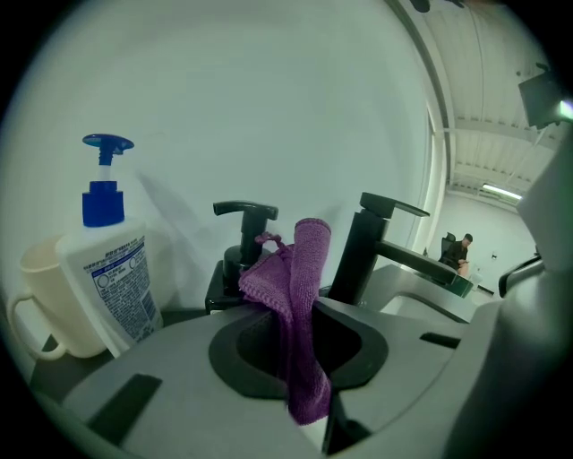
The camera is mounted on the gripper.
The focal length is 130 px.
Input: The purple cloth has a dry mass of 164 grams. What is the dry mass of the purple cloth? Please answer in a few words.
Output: 164 grams
Input: Is the distance from the camera to the spot at [330, 122] greater than the distance to the cloth @ [303, 288]?
Output: yep
Input: Please estimate how far the spot at [330, 122] lies from the cloth @ [303, 288].
Output: Estimated: 21.8 cm.
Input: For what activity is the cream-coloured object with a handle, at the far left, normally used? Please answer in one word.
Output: Drinking
Input: What's the straight distance from the spot at [328, 179] over to the spot at [297, 110]?
Output: That's roughly 10.4 cm.
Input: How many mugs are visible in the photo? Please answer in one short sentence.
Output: There is one mug visible.
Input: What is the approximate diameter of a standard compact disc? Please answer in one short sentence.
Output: A standard compact disc is about 12 centimetres in diameter.
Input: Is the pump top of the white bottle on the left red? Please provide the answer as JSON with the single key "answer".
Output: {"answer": "no"}
